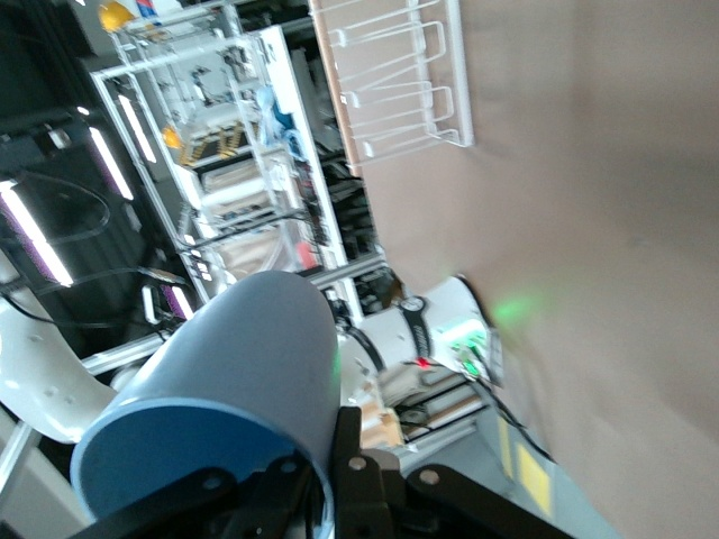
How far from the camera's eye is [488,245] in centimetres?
74.7

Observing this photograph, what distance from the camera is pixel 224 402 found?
111 millimetres

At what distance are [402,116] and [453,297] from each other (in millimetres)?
374

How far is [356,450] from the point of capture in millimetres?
126

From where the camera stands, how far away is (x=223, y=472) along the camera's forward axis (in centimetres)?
11.3

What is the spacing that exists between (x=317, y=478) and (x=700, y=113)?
1.263ft

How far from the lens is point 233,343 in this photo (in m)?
0.133

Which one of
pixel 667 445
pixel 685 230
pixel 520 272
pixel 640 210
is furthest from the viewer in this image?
pixel 520 272

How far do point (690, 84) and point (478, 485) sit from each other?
37.0 centimetres

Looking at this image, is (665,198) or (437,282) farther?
(437,282)

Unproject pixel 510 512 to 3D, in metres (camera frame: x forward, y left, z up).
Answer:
(0.095, -0.033, -0.053)

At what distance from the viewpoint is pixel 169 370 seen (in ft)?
0.395

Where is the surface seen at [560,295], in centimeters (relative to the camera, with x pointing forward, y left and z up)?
(58.9, -26.9, -3.4)

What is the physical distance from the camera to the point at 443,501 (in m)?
0.099

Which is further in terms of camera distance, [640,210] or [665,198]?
[640,210]

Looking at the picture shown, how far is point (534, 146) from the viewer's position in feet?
1.744

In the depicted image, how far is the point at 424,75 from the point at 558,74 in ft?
1.058

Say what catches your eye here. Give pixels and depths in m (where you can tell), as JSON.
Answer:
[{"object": "holder", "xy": [398, 79]}, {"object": "cup", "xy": [231, 375], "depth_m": 0.120}]
